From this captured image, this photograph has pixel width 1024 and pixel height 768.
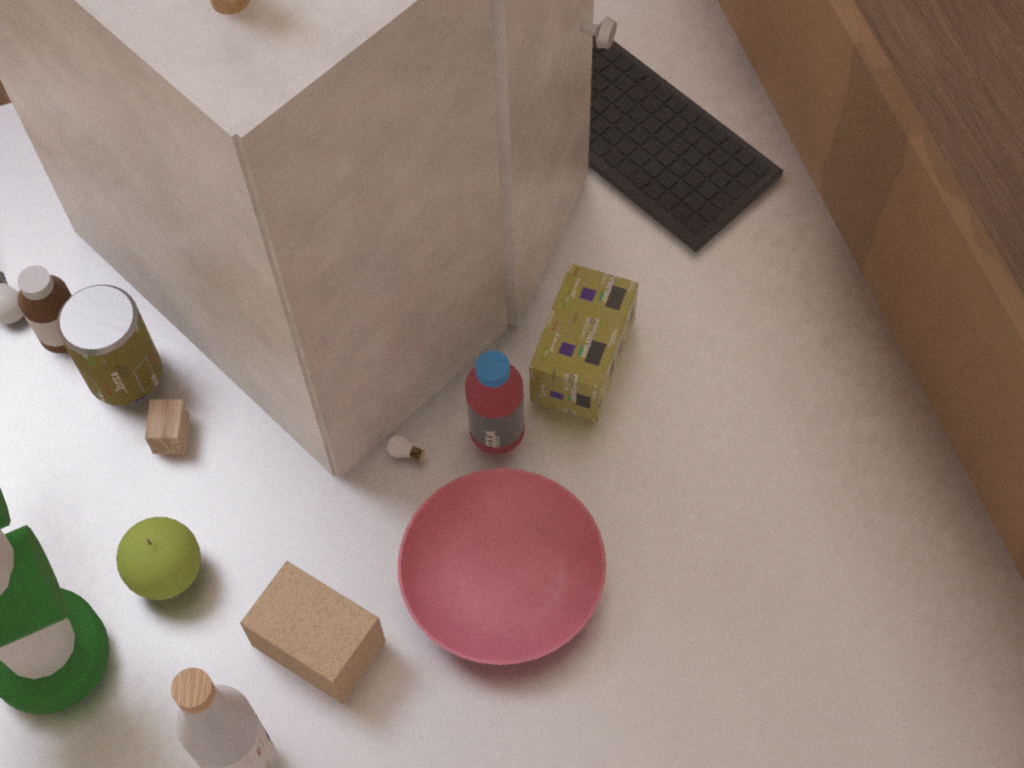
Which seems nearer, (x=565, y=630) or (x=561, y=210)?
(x=565, y=630)

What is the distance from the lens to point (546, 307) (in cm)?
157.5

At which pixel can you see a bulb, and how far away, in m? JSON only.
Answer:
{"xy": [404, 448], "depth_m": 1.489}

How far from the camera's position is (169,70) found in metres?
1.049

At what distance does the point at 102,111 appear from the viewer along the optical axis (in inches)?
48.10

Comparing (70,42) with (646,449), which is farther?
(646,449)

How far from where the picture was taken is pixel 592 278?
1507 mm

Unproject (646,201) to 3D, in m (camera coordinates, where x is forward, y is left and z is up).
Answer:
(1.613, -0.135, 0.184)

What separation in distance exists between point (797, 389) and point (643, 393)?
0.147 m

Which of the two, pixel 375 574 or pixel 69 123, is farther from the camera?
pixel 375 574

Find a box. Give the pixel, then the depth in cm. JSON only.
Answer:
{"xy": [583, 342], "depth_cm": 147.5}

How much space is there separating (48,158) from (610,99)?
0.570 m

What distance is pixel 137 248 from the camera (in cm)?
145.9

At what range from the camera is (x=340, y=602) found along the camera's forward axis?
1.371 m

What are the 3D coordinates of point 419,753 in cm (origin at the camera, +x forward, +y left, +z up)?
(137.5, 7.9, -31.7)

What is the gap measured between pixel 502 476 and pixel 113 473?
14.50 inches

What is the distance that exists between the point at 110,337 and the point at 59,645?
10.95 inches

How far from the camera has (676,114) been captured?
1.662m

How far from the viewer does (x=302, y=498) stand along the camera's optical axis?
4.880 ft
